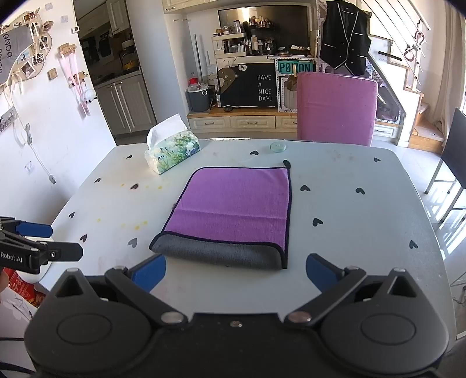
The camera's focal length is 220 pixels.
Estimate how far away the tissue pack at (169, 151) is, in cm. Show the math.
Real span ≈ 18.2 cm
Edge pixels: (148, 165), (195, 136)
Apparent span = √((195 − 148)² + (165 − 136)²) = 55 px
Depth = focal length × real span ÷ apparent span = 220 × 18.2 ÷ 55 = 72.8 cm
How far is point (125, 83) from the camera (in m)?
2.054
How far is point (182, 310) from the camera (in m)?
0.361
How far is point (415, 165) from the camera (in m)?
1.657
